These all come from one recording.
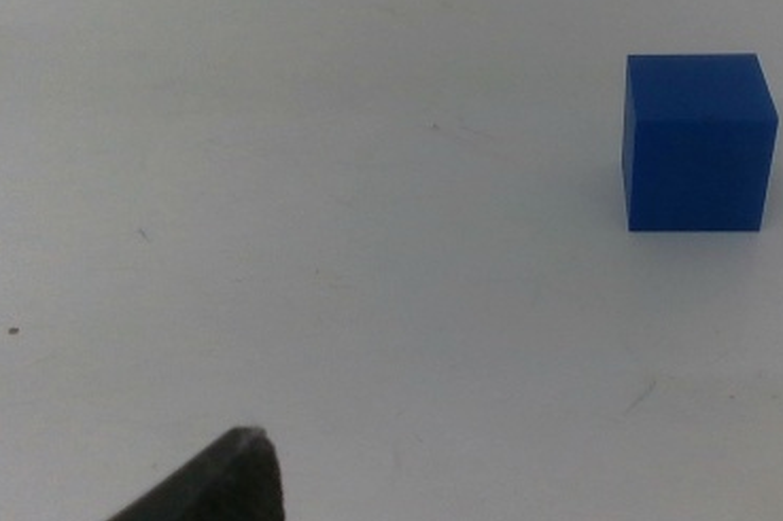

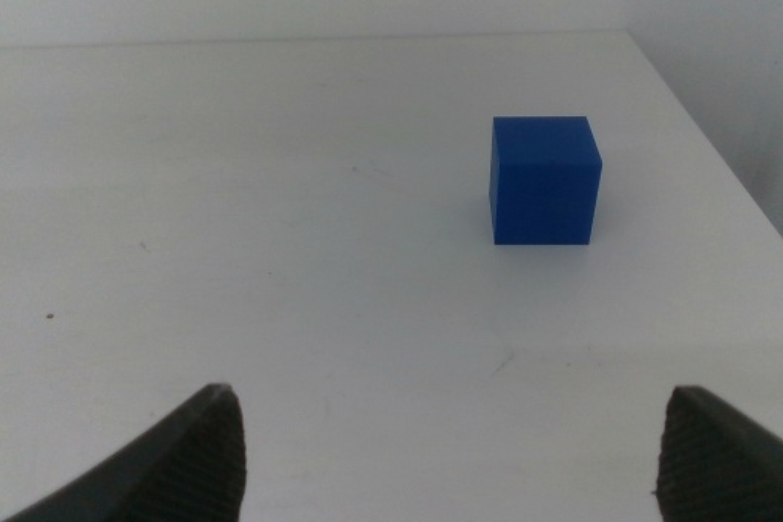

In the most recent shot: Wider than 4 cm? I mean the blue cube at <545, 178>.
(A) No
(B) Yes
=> B
